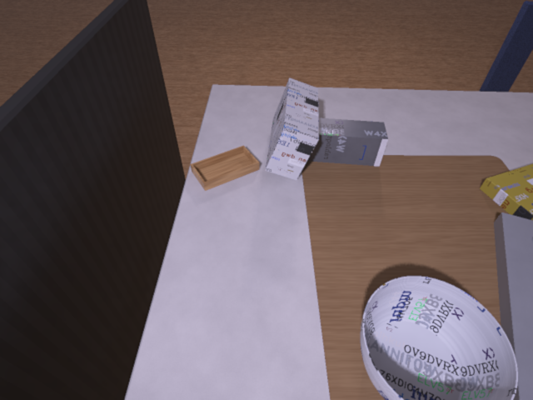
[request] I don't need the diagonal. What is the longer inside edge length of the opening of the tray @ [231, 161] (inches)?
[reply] 3 in
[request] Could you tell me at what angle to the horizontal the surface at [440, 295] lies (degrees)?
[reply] 80 deg
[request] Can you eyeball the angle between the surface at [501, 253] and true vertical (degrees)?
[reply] 1 deg
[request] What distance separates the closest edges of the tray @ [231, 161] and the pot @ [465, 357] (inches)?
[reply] 10 in
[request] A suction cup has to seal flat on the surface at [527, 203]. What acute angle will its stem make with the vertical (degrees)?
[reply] 1 deg
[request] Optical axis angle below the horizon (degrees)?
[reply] 46 deg
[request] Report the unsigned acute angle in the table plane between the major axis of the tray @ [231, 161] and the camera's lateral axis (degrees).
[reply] 32 deg
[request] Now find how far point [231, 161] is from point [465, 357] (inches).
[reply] 14 in
